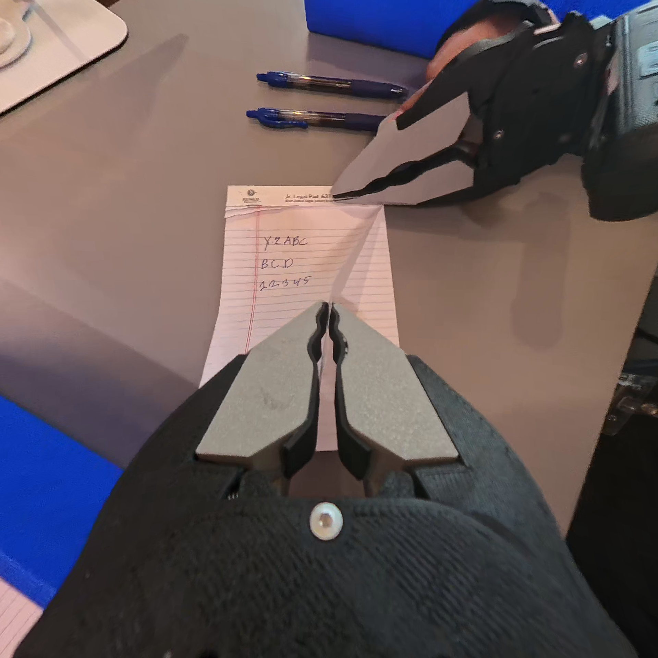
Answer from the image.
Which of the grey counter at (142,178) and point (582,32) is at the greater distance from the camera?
The grey counter at (142,178)
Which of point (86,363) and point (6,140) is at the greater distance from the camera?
Point (6,140)
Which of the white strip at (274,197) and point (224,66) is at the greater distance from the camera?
Point (224,66)
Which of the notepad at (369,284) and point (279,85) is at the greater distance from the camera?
Point (279,85)
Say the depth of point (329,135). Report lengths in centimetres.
25.2 cm
